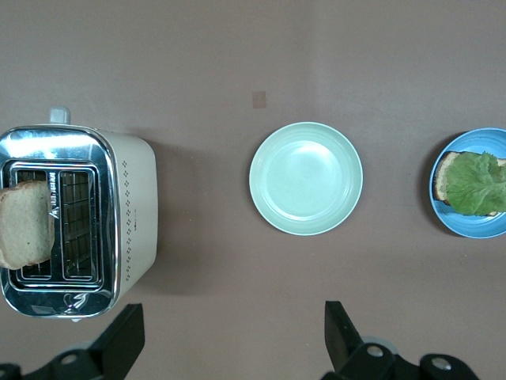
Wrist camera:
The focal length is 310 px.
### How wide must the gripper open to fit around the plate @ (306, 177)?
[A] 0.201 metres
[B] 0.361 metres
A

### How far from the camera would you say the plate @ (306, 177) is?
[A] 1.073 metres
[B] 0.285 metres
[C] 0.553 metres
C

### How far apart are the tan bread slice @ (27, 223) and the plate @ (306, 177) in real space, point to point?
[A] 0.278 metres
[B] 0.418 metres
B

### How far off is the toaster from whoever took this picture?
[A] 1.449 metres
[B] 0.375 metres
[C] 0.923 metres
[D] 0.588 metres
B

